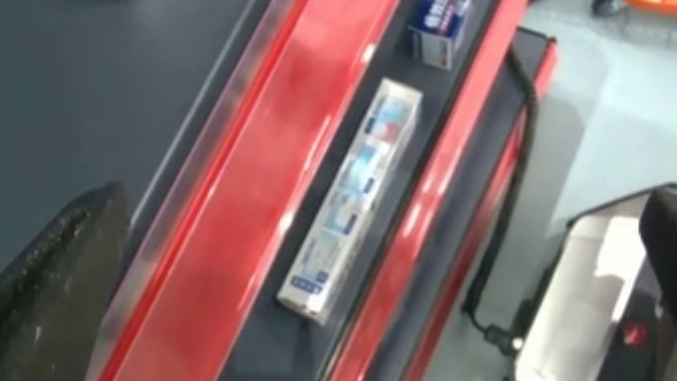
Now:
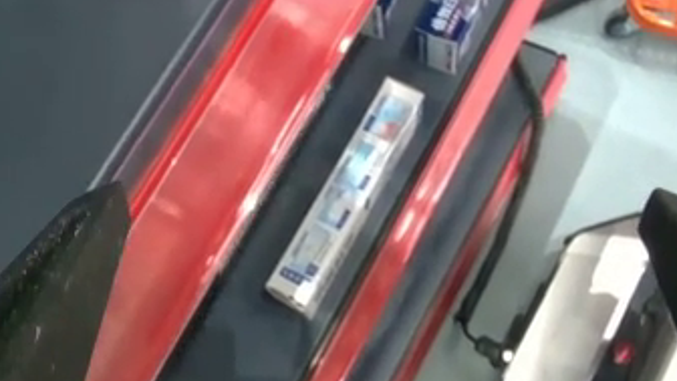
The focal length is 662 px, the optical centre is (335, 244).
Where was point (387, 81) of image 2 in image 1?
[385, 82]
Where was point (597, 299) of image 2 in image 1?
[603, 281]
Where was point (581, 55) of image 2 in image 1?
[570, 36]
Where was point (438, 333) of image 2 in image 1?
[445, 324]
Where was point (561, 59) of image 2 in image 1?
[551, 42]
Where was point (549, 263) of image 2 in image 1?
[552, 247]
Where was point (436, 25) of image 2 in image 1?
[429, 22]
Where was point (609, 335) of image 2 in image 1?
[617, 316]
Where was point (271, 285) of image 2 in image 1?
[282, 295]
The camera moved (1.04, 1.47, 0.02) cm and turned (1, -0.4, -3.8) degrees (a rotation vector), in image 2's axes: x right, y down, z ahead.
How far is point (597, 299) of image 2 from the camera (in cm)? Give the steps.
Same point in image 1: (603, 281)
Lens distortion: small
Without the rotation = (603, 281) rotated by (-1, 0.4, 3.8) degrees = (605, 311)
Shift in y = 311 - 299 = 12 px
Pixels from centre = 311 - 244 = 67 px
Depth = (focal length · move down - pixels from centre · move ahead) / shift = (662 · 1.47 - 67 · 0.02) / 12 = (973.14 - 1.34) / 12 = 971.8 / 12 = 81.0 cm
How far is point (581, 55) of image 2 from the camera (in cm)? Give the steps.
Same point in image 1: (570, 36)
Lens distortion: small
Without the rotation = (570, 36) rotated by (-1, 0.4, 3.8) degrees = (587, 64)
Shift in y = 64 - 55 = 9 px, too small to triangulate
Depth by eye ≈ 114.9 cm
